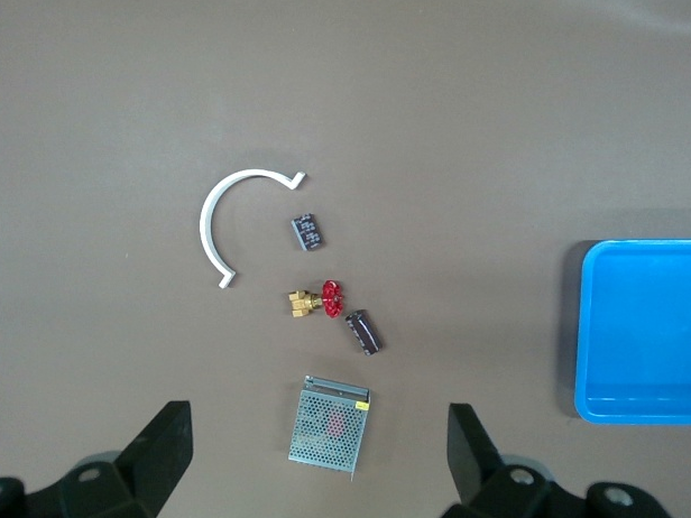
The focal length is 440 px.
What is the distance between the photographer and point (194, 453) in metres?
0.67

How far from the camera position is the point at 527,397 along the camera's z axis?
0.65 meters

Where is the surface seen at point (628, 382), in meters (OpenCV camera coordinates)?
(0.420, 0.184, 0.636)

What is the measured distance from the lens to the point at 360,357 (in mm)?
646

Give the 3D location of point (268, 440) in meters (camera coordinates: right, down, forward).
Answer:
(-0.118, 0.279, 0.664)

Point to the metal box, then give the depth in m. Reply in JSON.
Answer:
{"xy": [330, 427], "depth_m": 0.619}

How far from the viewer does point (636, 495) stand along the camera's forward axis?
0.09 metres

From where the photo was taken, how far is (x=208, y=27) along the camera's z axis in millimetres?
604

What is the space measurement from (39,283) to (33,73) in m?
0.30

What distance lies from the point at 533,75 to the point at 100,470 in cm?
66.1

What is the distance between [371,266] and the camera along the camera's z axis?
0.63 m

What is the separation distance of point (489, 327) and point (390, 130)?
319 mm

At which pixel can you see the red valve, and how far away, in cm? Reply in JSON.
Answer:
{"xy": [330, 299], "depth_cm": 59.2}

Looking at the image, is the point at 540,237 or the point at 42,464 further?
the point at 42,464

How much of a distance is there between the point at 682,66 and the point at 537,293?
363 mm

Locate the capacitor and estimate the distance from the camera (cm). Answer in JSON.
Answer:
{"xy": [362, 331], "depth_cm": 61.6}

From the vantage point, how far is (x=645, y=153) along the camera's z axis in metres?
0.60

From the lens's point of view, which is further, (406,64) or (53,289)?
(53,289)

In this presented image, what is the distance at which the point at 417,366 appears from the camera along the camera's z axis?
645mm
